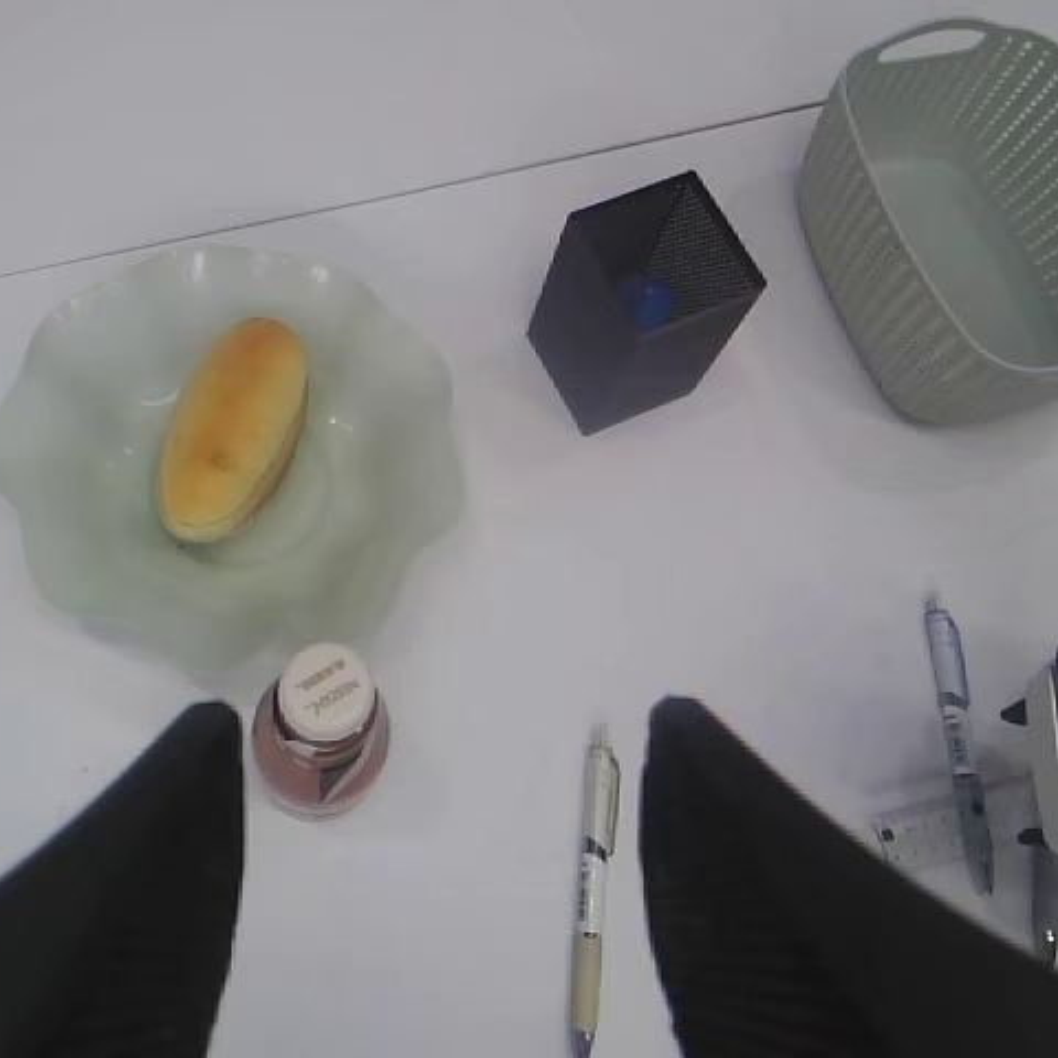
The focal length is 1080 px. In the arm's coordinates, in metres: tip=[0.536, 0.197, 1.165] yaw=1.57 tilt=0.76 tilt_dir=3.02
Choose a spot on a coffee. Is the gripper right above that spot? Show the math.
Coffee: at (318, 730)
Spot straight below the gripper: (327, 895)
Offset right in the image ≈ -0.010 m
Offset up in the image ≈ 0.046 m
Image right, in the arm's axes = (cos(yaw), sin(yaw)) = (cos(1.57), sin(1.57)) = (0.001, 1.000)
Image up, in the arm's axes = (-sin(yaw), cos(yaw)) = (-1.000, 0.001)
Move = offset right × image right + offset up × image up = -0.010 × (0.001, 1.000) + 0.046 × (-1.000, 0.001) = (-0.046, -0.010) m
New position = tip + move = (0.536, 0.197) + (-0.046, -0.010) = (0.490, 0.187) m
Distance to move = √((-0.046)² + (-0.010)²) = 0.047 m
Lined up (within 0.02 m)? 0.047 ≥ 0.02, so no
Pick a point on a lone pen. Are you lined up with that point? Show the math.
Lone pen: at (598, 884)
Spot straight below the gripper: (327, 895)
Offset right in the image ≈ 0.122 m
Offset up in the image ≈ 0.006 m
Image right, in the arm's axes = (cos(yaw), sin(yaw)) = (cos(1.57), sin(1.57)) = (0.001, 1.000)
Image up, in the arm's axes = (-sin(yaw), cos(yaw)) = (-1.000, 0.001)
Move = offset right × image right + offset up × image up = 0.122 × (0.001, 1.000) + 0.006 × (-1.000, 0.001) = (-0.006, 0.122) m
New position = tip + move = (0.536, 0.197) + (-0.006, 0.122) = (0.530, 0.319) m
Distance to move = √((-0.006)² + 0.122²) = 0.122 m
Lined up (within 0.02 m)? 0.122 ≥ 0.02, so no
